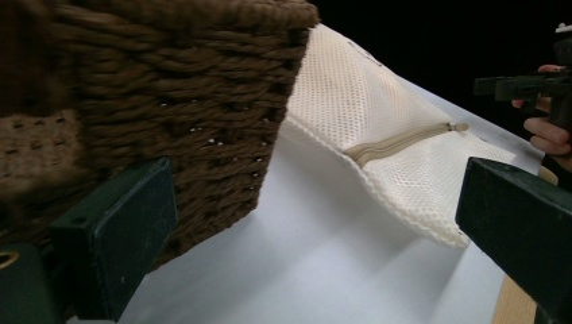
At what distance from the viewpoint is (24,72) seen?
0.205ft

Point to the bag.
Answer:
[378,142]

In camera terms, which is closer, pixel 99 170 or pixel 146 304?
pixel 99 170

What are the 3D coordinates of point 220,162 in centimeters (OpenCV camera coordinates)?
(-3.0, 0.0, 13.3)

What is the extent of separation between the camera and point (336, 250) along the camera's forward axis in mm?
187

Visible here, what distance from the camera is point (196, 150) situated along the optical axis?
11.6 centimetres

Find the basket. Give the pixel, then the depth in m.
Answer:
(174, 95), 0.092 m

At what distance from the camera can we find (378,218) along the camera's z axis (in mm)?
221

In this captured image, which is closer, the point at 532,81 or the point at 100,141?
the point at 100,141

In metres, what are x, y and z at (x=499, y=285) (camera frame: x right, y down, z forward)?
(0.149, 0.086, 0.203)

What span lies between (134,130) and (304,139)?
0.196m

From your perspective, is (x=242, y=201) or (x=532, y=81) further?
(x=532, y=81)

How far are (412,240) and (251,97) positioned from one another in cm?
16.5

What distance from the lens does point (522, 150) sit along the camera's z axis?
410 millimetres

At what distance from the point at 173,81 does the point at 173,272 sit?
10.1 cm

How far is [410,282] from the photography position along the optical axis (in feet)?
0.605

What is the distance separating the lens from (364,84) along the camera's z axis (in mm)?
263

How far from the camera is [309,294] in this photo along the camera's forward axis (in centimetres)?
15.9

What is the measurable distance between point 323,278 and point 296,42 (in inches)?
5.02
